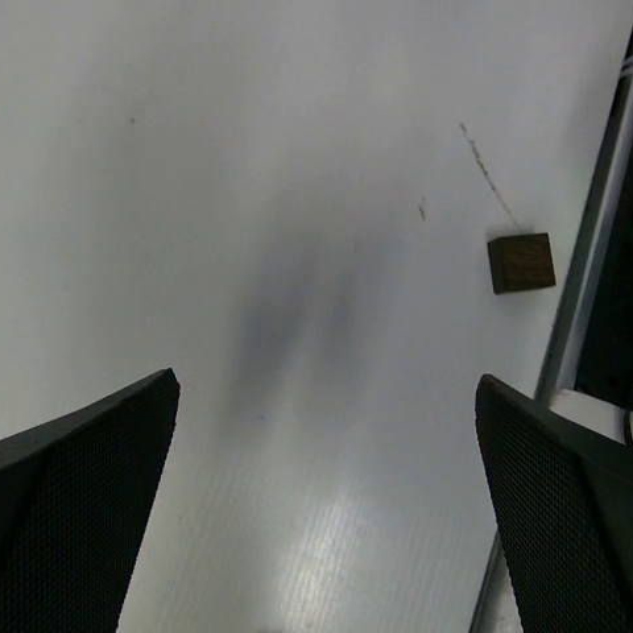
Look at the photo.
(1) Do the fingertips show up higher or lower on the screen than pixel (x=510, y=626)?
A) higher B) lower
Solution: A) higher
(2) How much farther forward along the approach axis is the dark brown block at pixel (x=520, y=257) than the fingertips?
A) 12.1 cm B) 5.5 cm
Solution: A) 12.1 cm
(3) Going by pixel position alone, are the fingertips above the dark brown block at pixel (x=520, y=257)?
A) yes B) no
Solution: B) no
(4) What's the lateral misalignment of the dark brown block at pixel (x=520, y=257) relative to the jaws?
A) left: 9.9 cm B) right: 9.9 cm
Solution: B) right: 9.9 cm
